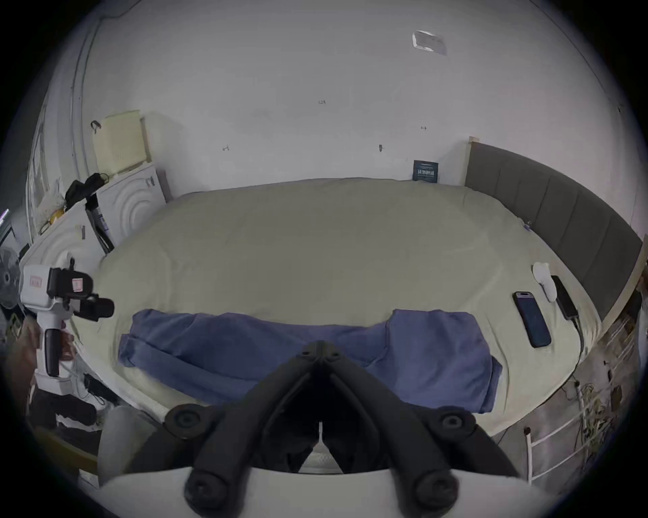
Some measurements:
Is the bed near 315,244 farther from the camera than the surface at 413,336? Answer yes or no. Yes
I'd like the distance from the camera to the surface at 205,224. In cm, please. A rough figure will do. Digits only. 64
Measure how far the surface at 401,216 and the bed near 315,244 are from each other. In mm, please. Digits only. 318
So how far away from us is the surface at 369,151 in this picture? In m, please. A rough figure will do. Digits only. 1.01
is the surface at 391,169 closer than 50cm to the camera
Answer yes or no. No
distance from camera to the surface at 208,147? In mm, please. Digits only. 1002
